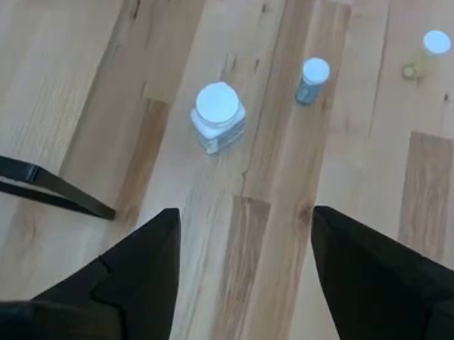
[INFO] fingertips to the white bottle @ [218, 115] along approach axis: 25 cm.
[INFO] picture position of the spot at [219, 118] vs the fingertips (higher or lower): Higher.
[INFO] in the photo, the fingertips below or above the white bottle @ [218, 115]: Below.
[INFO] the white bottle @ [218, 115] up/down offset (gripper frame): Down: 3 cm.
